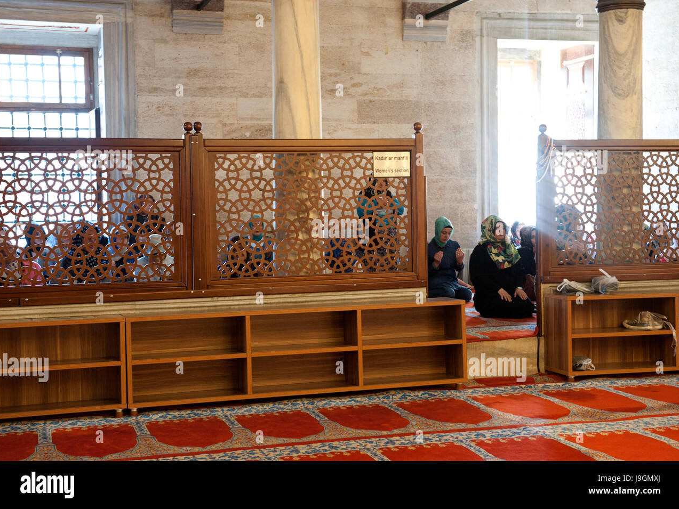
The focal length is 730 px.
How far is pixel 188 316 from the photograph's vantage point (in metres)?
4.35

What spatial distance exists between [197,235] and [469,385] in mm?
2096

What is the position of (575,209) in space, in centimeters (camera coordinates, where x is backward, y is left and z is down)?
(-533, -173, -33)

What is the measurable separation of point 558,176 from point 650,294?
1.06m

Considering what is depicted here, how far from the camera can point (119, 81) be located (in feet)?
25.0

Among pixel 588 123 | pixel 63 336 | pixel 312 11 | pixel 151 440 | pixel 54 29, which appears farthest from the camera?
pixel 588 123

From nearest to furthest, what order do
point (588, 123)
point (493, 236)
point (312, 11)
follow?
point (312, 11) → point (493, 236) → point (588, 123)

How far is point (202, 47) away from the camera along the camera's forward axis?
7.83 metres

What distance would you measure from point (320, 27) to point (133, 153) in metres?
4.39

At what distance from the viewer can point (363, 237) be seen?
4906 mm

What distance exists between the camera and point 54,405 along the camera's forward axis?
438cm

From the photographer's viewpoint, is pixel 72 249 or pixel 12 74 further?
pixel 12 74

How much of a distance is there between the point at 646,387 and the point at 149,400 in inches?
127

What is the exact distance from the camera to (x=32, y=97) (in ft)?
25.4

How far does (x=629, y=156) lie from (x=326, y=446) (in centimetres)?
334

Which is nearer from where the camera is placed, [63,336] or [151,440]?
[151,440]

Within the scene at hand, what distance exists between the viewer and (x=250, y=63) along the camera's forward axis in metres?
7.98

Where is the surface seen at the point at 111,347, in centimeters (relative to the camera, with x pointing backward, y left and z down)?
(-453, 142, 58)

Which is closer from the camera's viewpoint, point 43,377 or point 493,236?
point 43,377

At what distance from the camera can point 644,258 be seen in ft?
18.1

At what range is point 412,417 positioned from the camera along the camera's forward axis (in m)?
4.14

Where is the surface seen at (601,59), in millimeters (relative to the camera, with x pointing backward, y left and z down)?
(-6232, -2256, -1674)

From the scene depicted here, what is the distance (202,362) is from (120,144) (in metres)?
1.48
